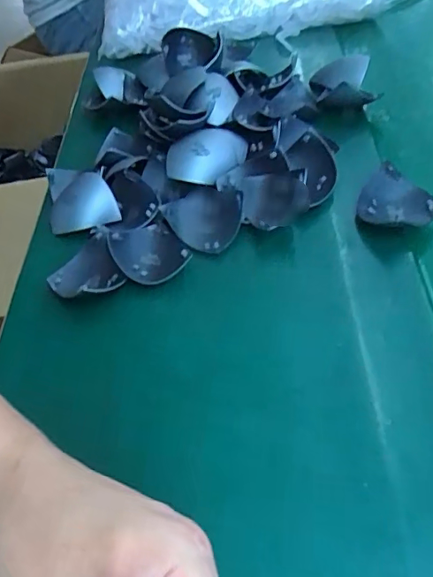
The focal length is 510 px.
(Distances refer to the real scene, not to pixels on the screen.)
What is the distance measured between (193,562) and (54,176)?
1.162 ft

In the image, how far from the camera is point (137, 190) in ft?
1.378

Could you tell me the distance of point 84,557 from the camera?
0.592ft

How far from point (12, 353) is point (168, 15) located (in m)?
0.454

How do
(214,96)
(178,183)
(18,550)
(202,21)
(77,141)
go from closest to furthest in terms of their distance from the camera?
1. (18,550)
2. (178,183)
3. (214,96)
4. (77,141)
5. (202,21)

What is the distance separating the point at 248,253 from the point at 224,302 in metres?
0.046

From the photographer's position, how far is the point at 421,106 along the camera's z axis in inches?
19.94

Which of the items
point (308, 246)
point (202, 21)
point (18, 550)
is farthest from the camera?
point (202, 21)

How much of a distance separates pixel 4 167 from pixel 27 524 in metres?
0.913

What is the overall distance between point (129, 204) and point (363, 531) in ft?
0.962

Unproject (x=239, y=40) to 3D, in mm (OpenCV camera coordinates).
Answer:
(26, -295, 595)

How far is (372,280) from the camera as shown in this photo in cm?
36.3

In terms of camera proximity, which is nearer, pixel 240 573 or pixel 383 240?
pixel 240 573

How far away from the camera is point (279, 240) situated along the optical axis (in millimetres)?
380

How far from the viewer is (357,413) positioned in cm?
29.7

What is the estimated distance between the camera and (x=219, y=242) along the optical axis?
0.385 metres

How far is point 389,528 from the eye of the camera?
26.0 centimetres

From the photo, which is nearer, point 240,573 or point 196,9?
point 240,573

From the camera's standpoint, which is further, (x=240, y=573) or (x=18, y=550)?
(x=240, y=573)

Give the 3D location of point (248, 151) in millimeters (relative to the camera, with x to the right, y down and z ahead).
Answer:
(29, -124, 456)

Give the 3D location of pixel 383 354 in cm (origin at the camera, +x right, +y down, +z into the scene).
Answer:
(10.4, 4.1, 32.4)

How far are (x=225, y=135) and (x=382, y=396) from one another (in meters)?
0.263

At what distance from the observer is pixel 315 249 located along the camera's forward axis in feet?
1.220
